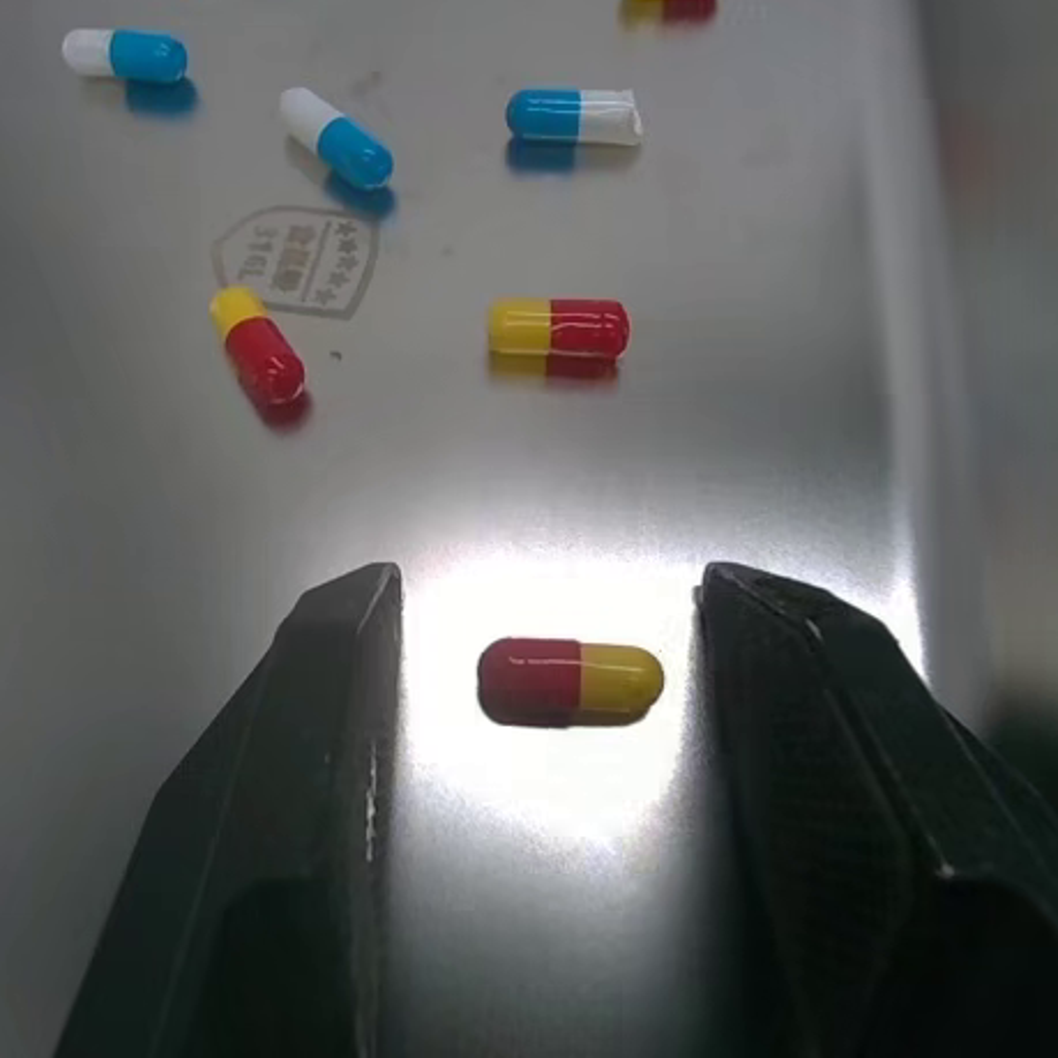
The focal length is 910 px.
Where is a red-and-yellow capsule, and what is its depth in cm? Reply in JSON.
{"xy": [533, 678], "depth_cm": 9.7}
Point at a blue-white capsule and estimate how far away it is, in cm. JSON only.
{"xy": [144, 56], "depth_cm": 14.3}
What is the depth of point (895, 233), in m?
0.129
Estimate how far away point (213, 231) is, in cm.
13.3
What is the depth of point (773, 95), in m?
0.145
